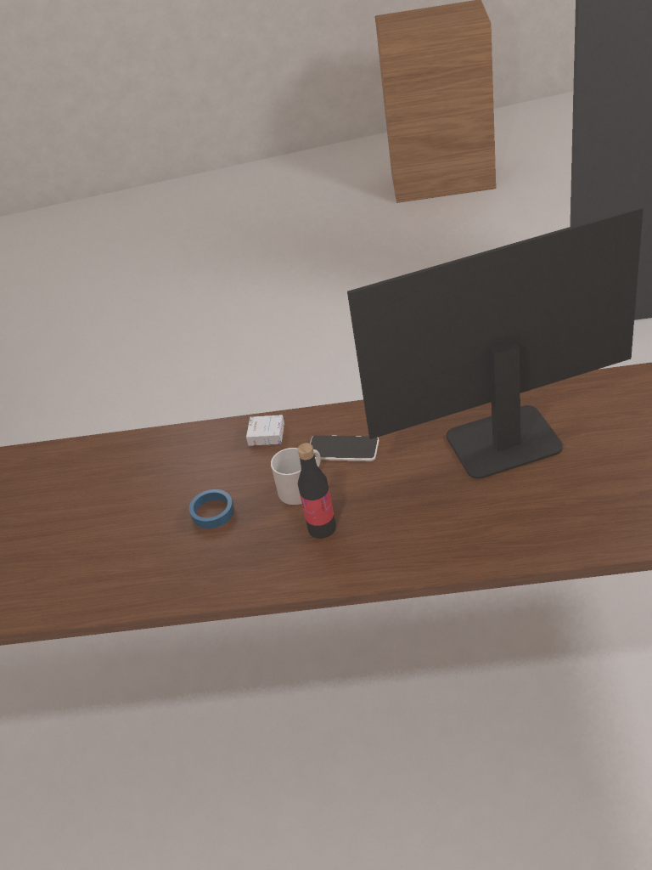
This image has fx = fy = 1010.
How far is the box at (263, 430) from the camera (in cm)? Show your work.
True span ≈ 8.6 cm
Edges: (247, 431), (283, 429)
Span in the image = √((283 - 247)² + (431 - 429)²) = 36 px
Distance = focal length × true span / span in the image = 1010 × 8.6 / 36 = 241.3 cm
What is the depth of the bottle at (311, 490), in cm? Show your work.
True span ≈ 5.8 cm
Edges: (299, 493), (328, 488)
Span in the image = √((328 - 299)² + (493 - 488)²) = 29 px
Distance = focal length × true span / span in the image = 1010 × 5.8 / 29 = 202.0 cm
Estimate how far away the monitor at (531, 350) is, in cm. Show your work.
True span ≈ 59.6 cm
Edges: (363, 399), (633, 321)
Span in the image = √((633 - 363)² + (399 - 321)²) = 281 px
Distance = focal length × true span / span in the image = 1010 × 59.6 / 281 = 214.2 cm
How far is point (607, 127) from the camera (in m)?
2.987
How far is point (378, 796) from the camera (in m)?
2.315
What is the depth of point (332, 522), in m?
2.085
